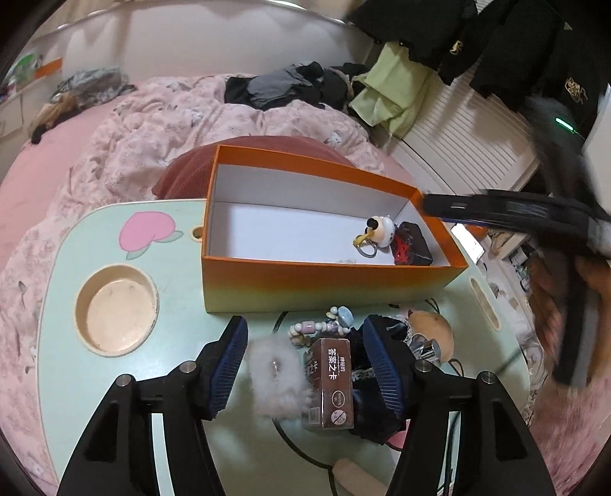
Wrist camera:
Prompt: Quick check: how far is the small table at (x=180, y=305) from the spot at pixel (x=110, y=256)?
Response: Just about 8.7 cm.

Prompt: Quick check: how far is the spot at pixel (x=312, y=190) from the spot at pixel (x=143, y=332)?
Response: Just about 21.1 cm.

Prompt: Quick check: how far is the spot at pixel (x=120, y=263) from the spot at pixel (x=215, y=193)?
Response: Just about 11.4 cm.

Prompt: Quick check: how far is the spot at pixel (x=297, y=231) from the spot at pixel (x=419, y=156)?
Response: Just about 99.3 cm.

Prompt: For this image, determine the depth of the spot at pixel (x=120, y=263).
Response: Somewhere near 15.8 cm.

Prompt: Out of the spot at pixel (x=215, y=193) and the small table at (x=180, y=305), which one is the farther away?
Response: Farther: the spot at pixel (x=215, y=193)

